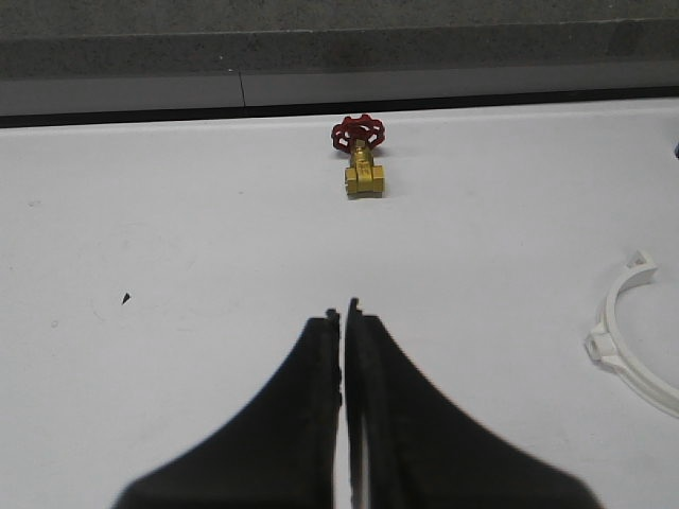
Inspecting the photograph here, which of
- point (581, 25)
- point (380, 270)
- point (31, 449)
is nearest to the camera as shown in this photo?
point (31, 449)

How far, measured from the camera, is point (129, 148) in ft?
1.71

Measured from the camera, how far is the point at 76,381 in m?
0.36

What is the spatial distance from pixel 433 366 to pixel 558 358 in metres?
0.09

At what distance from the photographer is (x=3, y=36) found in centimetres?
47.4

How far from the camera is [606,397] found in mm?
349

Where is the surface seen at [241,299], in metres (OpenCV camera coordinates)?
(-0.077, 0.053, 0.402)

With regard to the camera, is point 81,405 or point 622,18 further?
point 622,18

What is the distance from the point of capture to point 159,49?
48.9cm

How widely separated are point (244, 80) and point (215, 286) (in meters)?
0.23

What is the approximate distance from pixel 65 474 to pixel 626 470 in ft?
1.11

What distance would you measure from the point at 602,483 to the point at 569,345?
0.306ft

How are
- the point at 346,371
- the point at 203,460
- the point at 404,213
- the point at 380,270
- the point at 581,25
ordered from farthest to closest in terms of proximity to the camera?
the point at 581,25
the point at 404,213
the point at 380,270
the point at 346,371
the point at 203,460

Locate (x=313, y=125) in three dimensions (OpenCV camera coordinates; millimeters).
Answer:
(-28, -111, 549)

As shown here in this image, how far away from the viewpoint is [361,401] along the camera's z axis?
0.299 ft

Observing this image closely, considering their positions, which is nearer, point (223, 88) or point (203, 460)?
point (203, 460)

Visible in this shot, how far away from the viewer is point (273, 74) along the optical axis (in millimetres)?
525

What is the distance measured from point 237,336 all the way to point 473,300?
18.1 cm

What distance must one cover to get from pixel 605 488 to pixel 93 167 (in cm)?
48.8

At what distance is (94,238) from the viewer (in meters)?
0.44

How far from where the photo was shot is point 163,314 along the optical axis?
393mm

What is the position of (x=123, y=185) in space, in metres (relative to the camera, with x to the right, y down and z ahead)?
(-0.202, -0.043, 0.487)

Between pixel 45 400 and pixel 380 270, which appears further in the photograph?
pixel 380 270
